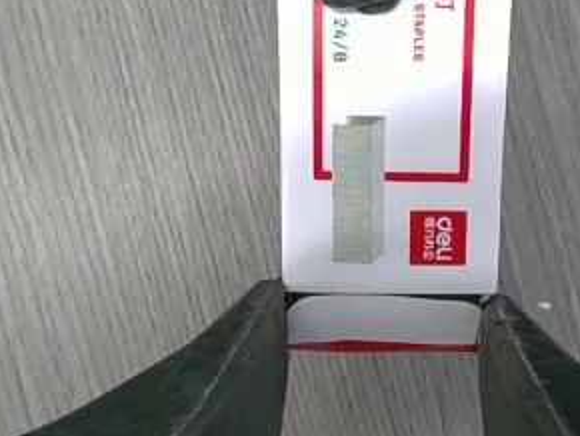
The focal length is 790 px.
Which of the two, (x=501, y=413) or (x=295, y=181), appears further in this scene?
(x=295, y=181)

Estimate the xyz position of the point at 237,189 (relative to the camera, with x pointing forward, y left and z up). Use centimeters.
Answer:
(20.7, 1.3, 0.8)

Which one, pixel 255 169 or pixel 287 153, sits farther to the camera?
pixel 255 169

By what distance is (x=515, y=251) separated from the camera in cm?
21.2

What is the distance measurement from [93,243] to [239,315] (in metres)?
0.085

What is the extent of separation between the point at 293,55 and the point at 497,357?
6.3cm

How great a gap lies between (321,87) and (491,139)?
31 millimetres

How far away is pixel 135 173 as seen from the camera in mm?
206

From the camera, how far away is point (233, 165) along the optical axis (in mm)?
207

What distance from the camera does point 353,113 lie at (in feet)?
0.450

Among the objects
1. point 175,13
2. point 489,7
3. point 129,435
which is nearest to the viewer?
point 129,435

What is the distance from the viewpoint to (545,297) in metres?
0.212

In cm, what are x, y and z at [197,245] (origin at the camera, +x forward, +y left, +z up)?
(20.7, 2.3, -0.7)

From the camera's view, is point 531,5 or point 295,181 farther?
point 531,5

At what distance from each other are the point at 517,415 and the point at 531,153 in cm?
13.4

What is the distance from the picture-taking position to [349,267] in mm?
144

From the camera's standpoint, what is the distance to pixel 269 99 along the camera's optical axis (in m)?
0.207

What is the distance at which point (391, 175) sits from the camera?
0.454 feet

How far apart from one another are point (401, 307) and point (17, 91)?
116mm

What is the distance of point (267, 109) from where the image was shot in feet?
0.681

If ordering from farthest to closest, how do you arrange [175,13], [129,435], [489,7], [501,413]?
1. [175,13]
2. [489,7]
3. [501,413]
4. [129,435]

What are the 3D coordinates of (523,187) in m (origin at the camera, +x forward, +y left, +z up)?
(0.212, -0.065, 0.009)

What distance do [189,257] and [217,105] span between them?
40mm
